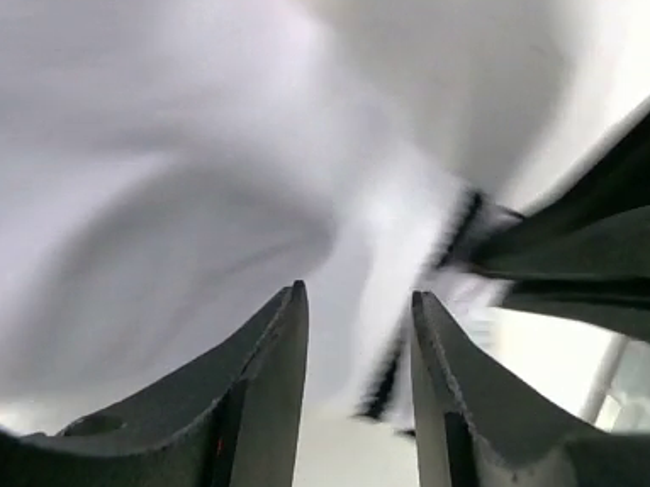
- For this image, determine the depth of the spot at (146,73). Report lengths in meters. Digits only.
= 0.139
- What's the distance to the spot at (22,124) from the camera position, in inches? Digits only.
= 5.1
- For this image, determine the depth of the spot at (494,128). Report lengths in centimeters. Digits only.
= 20.5
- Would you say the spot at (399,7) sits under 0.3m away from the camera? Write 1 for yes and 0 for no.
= 1
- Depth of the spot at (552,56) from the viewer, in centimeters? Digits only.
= 21.1
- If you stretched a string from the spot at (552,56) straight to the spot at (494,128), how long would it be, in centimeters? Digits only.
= 3.4
